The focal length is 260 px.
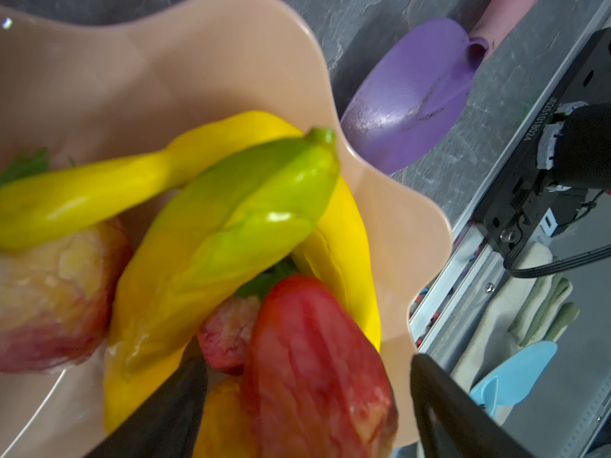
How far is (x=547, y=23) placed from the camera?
0.203 meters

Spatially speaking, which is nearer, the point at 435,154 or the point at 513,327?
the point at 435,154

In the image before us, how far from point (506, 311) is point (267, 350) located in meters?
0.275

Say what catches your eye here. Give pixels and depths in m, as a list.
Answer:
- scalloped bowl (130, 80): 0.074 m
- red strawberry (313, 316): 0.085 m

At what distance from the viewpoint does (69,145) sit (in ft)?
0.272

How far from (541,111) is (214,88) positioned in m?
0.278

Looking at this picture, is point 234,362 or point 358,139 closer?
point 234,362

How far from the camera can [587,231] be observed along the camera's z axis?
305mm

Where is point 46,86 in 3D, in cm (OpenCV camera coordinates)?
(-7.2, -3.7, 6.9)

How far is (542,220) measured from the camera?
0.264 metres

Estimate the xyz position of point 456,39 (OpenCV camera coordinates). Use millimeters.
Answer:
(80, -95, 137)

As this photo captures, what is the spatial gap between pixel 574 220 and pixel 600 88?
0.126 meters

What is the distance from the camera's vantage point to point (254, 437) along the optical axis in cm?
7.7

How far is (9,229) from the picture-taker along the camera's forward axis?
0.197ft

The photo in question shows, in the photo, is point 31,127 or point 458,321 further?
point 458,321

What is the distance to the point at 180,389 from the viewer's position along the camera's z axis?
7.7 centimetres

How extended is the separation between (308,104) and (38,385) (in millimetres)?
168

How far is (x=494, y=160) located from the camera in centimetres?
21.5
